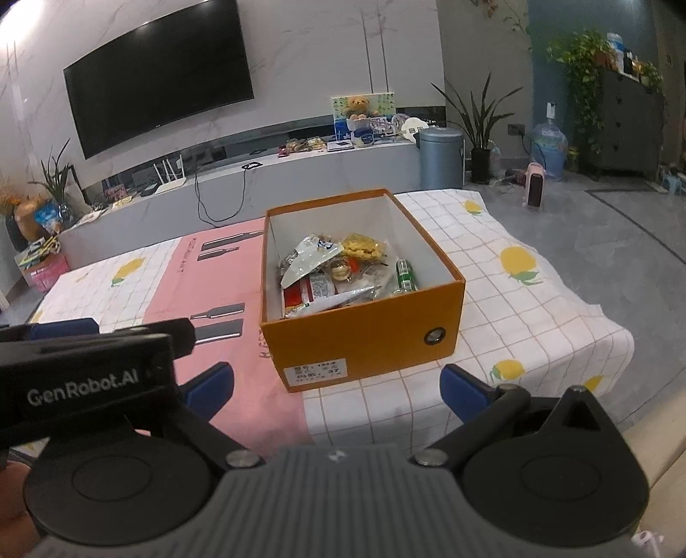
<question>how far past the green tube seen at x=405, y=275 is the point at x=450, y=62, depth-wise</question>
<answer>108.3 centimeters</answer>
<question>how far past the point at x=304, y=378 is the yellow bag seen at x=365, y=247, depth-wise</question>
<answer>14.5 centimeters</answer>
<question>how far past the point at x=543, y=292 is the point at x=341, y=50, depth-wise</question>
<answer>104.1 centimeters</answer>
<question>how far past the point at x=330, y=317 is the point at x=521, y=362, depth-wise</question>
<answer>4.5 centimeters</answer>
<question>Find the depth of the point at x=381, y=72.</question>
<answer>156.6 centimeters</answer>
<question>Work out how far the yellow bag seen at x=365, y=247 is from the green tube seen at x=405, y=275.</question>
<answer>7.7 centimeters</answer>
